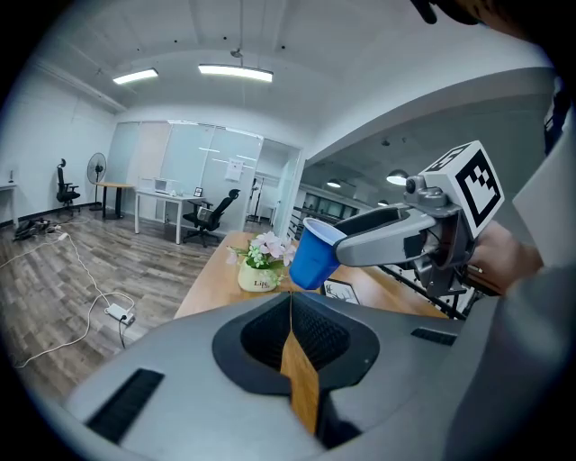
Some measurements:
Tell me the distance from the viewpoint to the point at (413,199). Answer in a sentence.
The camera is separated from the point at (413,199) by 0.12 m.

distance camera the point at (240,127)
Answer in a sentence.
The depth of the point at (240,127) is 2.58 m.

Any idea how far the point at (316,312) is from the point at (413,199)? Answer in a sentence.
A straight line from the point at (316,312) to the point at (413,199) would be 0.16 m long.

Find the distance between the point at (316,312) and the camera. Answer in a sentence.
Along the camera's viewing axis, the point at (316,312) is 0.08 m out.

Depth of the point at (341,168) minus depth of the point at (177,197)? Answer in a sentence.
Relative to the camera, the point at (341,168) is deeper than the point at (177,197) by 3.18 m.

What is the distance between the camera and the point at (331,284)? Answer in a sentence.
The point at (331,284) has a depth from the camera of 0.52 m.

